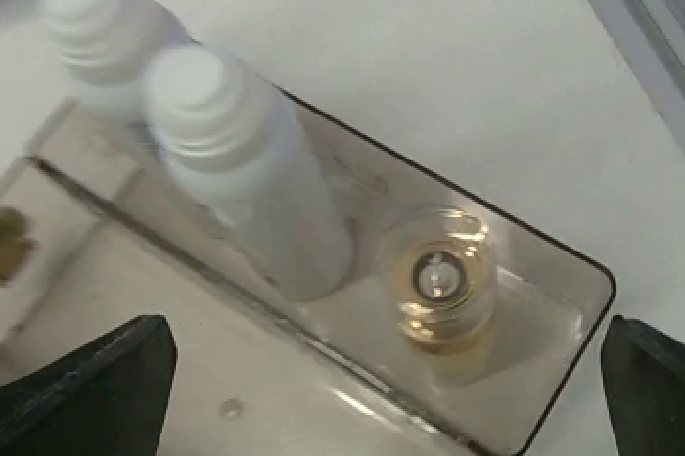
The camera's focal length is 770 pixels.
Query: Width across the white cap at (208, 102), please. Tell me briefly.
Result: A gripper closing on the white cap at (208, 102) needs an opening of about 0.034 m.
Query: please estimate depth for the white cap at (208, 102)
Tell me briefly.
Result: From the lens, the white cap at (208, 102) is about 0.204 m away.
